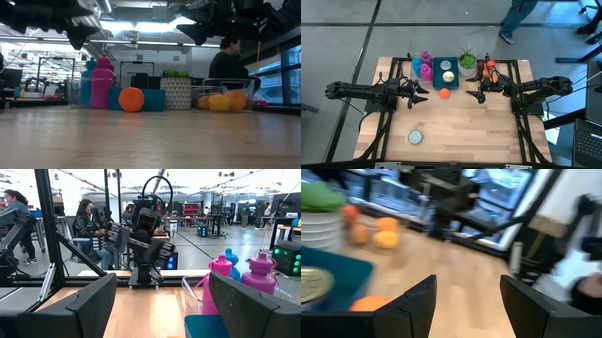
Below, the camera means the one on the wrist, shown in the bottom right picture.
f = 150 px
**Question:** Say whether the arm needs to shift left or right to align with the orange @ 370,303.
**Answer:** left

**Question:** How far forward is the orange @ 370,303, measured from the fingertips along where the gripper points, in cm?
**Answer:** roughly 10.5 cm

